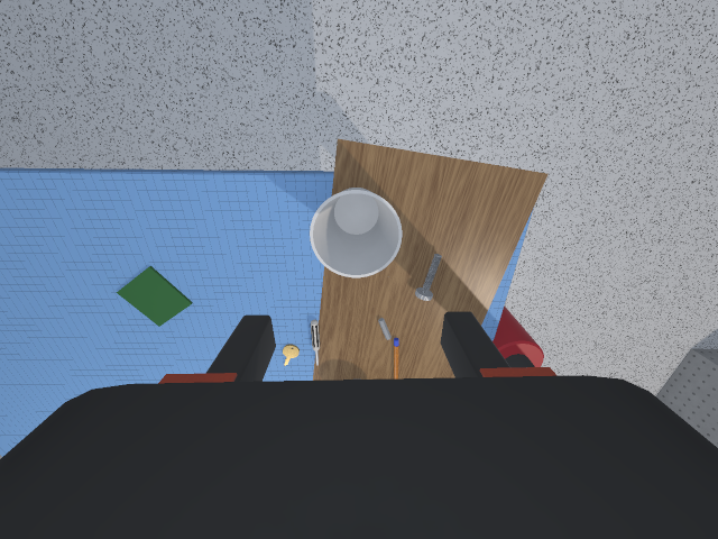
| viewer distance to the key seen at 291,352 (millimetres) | 430 |
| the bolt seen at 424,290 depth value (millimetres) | 364 |
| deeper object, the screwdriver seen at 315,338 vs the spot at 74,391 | spot at 74,391 |
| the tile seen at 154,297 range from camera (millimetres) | 382 |
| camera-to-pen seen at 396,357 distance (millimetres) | 429 |
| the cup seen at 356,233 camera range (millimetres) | 340 |
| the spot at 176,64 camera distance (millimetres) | 766 |
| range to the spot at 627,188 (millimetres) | 926 |
